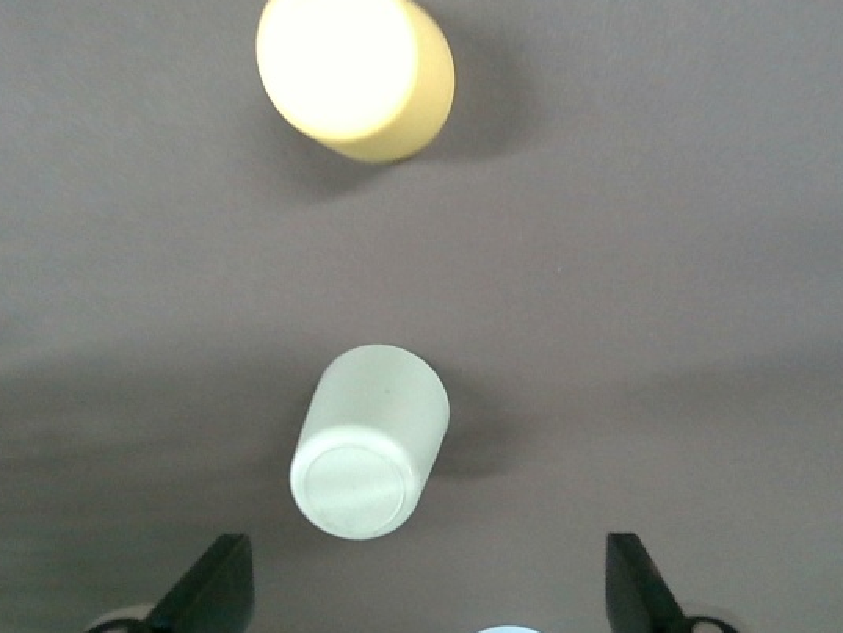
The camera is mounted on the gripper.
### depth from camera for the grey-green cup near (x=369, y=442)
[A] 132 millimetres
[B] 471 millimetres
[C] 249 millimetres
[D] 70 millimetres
[C] 249 millimetres

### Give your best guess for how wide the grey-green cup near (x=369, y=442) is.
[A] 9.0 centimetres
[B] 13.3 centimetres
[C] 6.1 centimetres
[C] 6.1 centimetres

